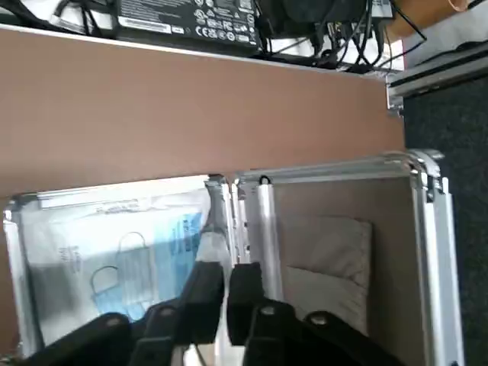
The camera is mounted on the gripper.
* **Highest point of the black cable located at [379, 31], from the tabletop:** 41 mm
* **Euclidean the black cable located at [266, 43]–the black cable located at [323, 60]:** 111 mm
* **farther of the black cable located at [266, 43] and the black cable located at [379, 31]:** The black cable located at [379, 31]
